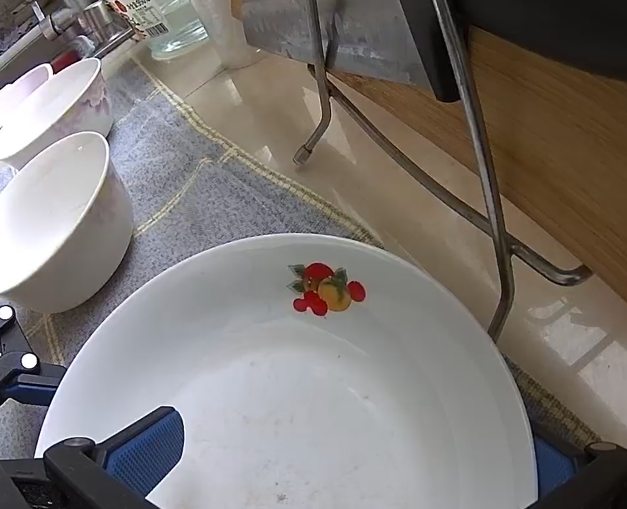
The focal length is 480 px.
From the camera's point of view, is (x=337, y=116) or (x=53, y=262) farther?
(x=337, y=116)

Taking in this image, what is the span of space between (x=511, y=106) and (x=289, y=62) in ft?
0.802

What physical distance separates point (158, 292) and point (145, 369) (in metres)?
0.031

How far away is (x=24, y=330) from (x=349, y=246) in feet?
0.704

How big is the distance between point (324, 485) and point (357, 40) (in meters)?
0.155

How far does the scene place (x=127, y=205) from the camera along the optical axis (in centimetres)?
25.0

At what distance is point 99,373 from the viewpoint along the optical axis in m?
0.168

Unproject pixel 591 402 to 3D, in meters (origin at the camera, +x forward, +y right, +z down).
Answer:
(0.137, 0.092, 0.048)

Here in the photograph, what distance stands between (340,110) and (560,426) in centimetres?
20.3

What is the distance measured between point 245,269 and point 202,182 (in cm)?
10.3

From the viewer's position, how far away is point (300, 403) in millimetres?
168

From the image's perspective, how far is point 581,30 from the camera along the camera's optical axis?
2.95 inches

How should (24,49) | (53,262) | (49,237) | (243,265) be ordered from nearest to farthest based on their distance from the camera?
(243,265) < (53,262) < (49,237) < (24,49)

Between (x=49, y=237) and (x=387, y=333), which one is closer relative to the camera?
(x=387, y=333)

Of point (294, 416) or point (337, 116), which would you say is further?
point (337, 116)

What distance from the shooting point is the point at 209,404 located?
0.179m

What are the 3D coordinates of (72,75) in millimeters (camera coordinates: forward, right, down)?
(357, -203, -155)

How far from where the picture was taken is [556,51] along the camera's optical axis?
0.084 meters

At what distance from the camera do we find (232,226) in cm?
23.8

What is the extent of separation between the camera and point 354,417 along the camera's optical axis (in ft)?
0.517

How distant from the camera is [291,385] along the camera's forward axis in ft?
0.566

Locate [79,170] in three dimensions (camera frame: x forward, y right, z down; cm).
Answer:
(26.9, -14.1, -5.3)

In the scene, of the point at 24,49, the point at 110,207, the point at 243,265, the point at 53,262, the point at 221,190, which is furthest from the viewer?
the point at 24,49
